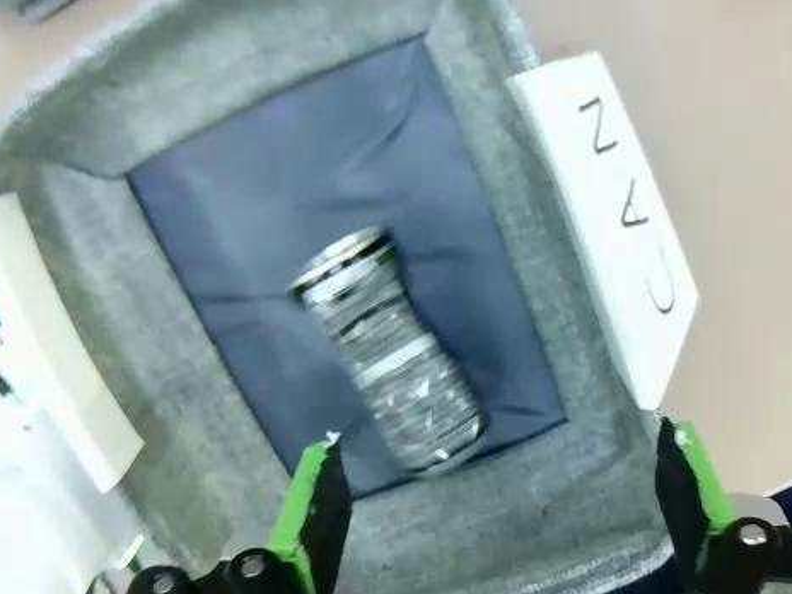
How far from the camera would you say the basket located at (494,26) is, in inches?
7.4 inches

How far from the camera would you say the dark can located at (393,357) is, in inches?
10.7 inches

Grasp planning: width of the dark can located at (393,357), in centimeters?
4.2 centimeters

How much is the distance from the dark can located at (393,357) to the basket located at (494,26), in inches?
5.8 inches

